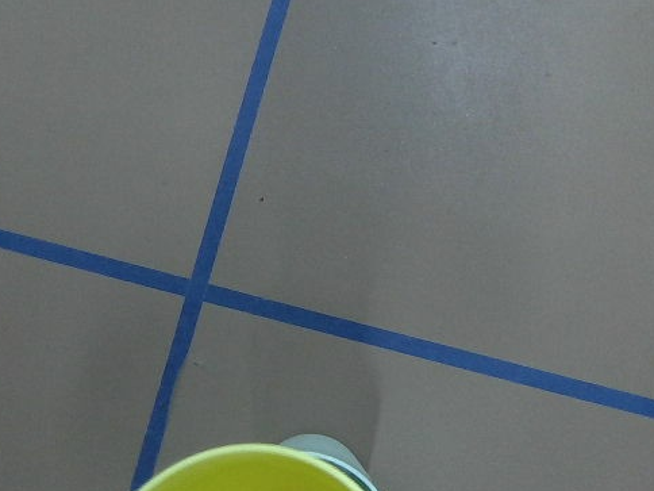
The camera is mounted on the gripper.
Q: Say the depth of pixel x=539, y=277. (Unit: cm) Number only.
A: 34.0
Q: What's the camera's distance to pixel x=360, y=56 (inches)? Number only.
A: 13.9
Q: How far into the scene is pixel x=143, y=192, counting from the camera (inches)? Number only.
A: 13.8
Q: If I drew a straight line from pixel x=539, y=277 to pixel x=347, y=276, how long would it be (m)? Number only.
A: 0.106
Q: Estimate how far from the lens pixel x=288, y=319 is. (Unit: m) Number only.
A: 0.341
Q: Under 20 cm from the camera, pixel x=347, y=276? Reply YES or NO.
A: NO
